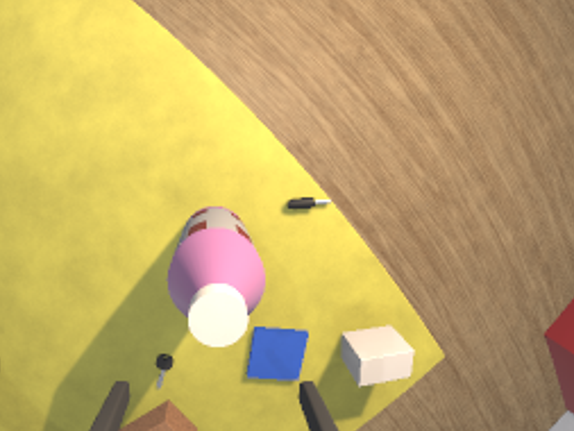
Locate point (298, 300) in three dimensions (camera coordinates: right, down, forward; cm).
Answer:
(1.3, 9.0, 41.0)

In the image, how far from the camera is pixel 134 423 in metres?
0.387

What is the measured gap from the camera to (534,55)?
1.135m

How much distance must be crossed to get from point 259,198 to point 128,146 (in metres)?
0.139

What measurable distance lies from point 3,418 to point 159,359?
0.254 m

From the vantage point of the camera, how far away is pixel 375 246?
111.0cm

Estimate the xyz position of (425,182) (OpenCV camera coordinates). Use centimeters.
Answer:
(41.1, -10.6, 111.2)

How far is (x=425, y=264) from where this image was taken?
1.152 metres

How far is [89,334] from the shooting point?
14.60 inches

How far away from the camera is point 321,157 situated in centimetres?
104.3

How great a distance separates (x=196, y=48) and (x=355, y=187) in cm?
55.9

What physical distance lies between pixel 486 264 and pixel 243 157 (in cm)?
111.1

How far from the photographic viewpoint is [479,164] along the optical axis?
114.1cm

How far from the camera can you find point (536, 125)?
116.9cm
